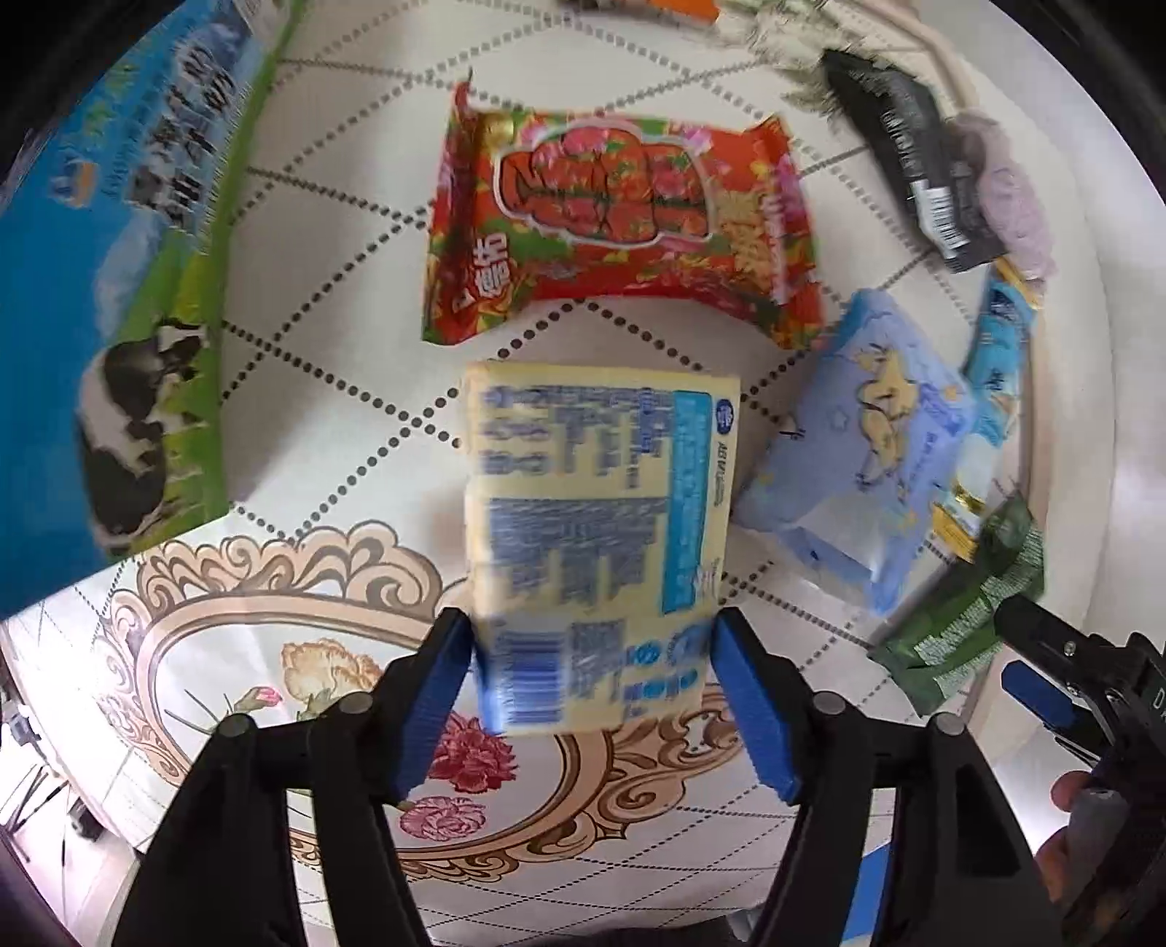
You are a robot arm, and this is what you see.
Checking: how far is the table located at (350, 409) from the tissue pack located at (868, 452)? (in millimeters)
147
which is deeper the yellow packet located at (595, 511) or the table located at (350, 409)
table
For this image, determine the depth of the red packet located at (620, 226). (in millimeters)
90
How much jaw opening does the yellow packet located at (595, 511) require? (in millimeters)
55
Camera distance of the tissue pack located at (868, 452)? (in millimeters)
108
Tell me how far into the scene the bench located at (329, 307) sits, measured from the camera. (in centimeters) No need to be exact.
11
